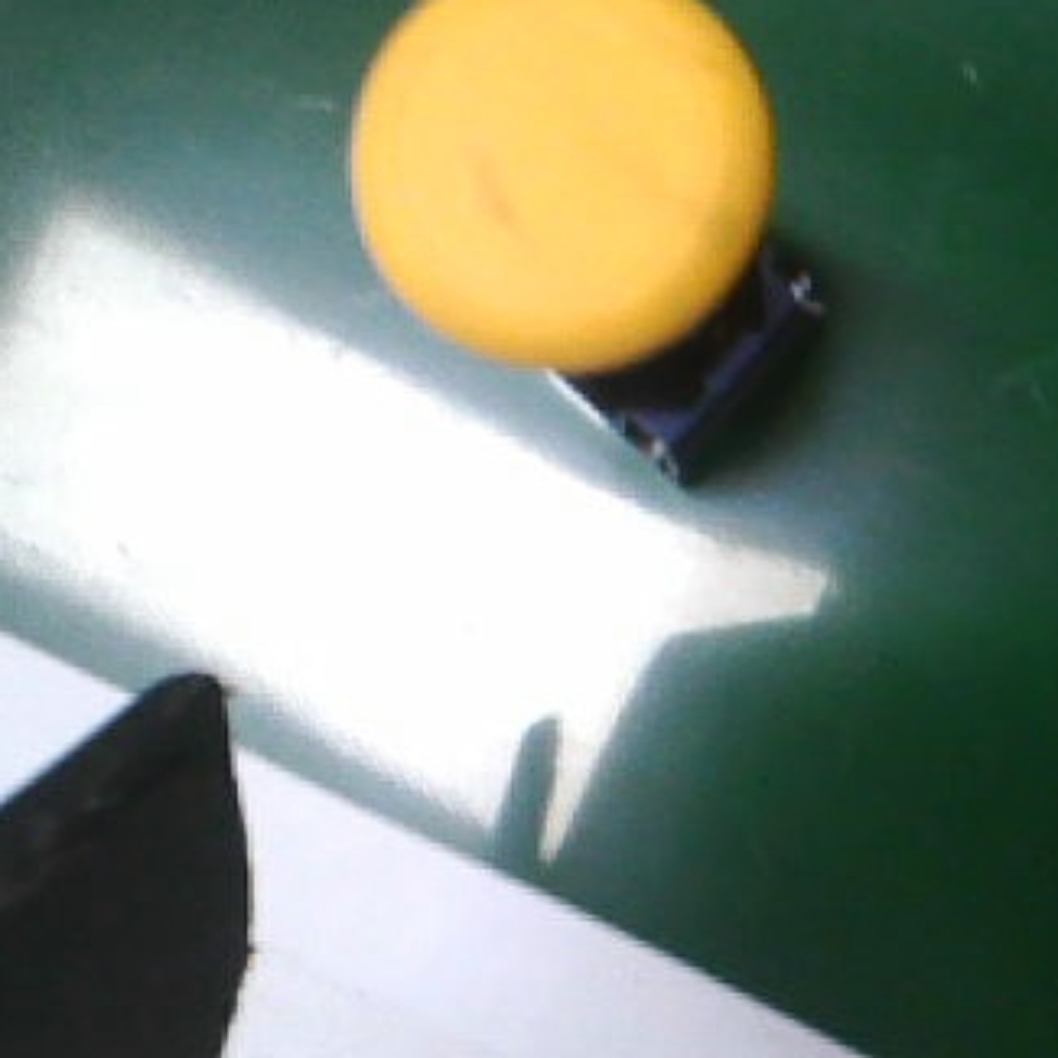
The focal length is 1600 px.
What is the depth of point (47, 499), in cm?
21.2
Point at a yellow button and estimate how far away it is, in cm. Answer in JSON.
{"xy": [564, 164], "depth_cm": 12.8}
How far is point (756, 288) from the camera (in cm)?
18.5
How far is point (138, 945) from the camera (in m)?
0.097
